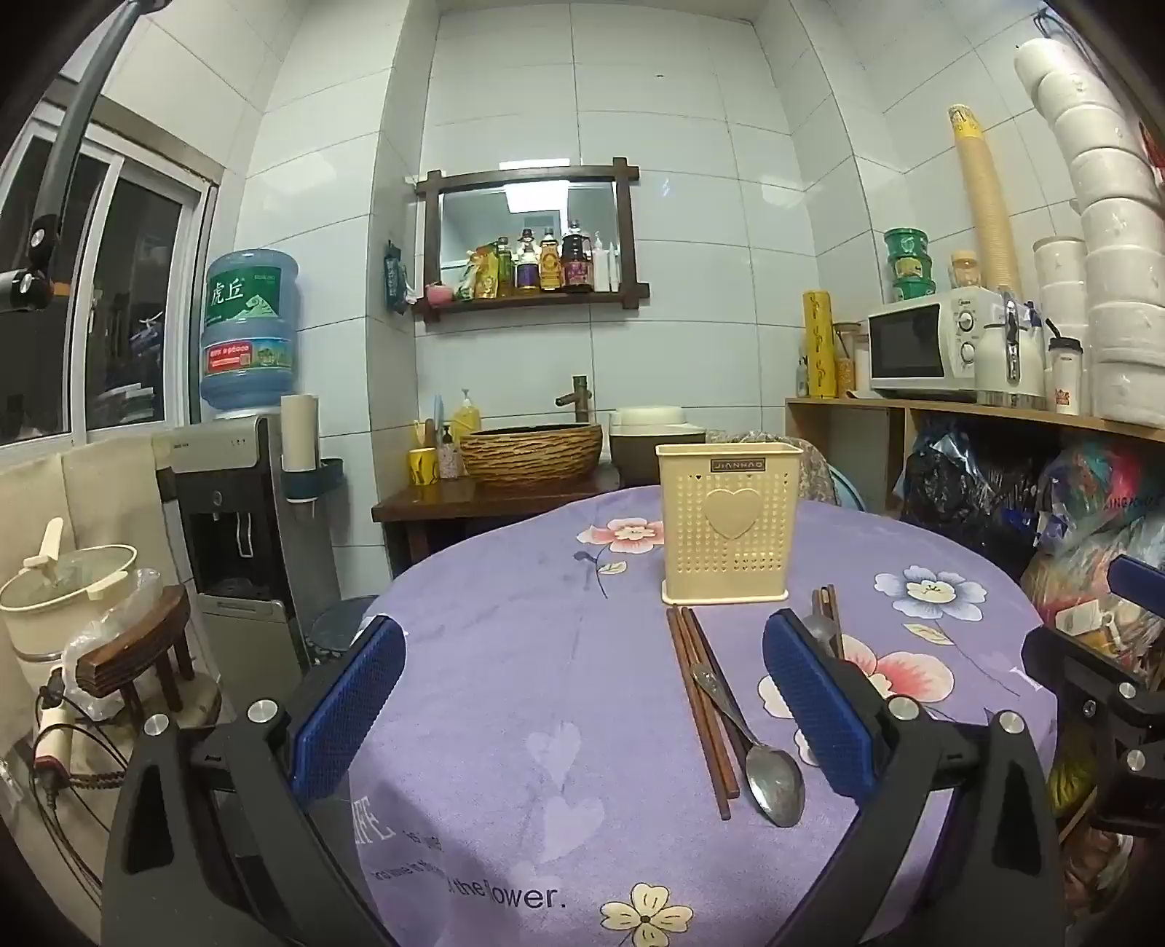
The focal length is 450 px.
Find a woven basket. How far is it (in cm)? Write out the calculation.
Pixel: (555, 452)
Endpoints: (530, 427), (534, 482)
Size in the image = sqrt((534 - 530)^2 + (482 - 427)^2) = 55 px
Physical size ≈ 12.9 cm
Depth = focal length * physical size / size in the image = 450 * 12.9 / 55 = 105.5 cm
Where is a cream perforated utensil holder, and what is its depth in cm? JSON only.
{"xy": [729, 497], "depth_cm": 40.2}
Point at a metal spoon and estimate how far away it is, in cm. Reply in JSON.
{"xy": [770, 771], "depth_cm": 19.4}
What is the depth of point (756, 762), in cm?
20.1
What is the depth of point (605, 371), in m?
1.43
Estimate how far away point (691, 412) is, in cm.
147.2
